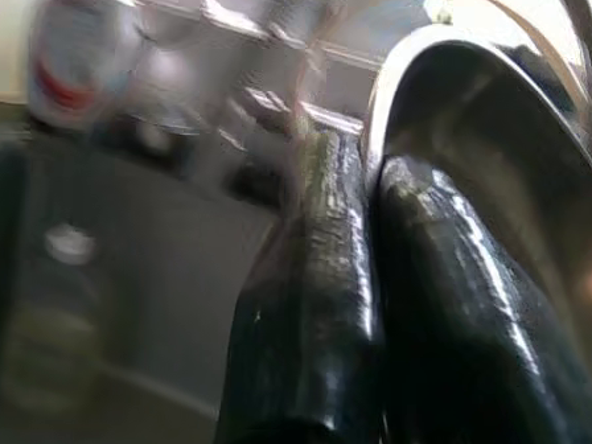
Determine whether the bottle at (53,340) is narrower than 5 cm. Answer yes or no. no
Tell me the distance between the camera and the bottle at (53,340). Reply in plain English. The bottle at (53,340) appears at a camera distance of 45.5 cm.
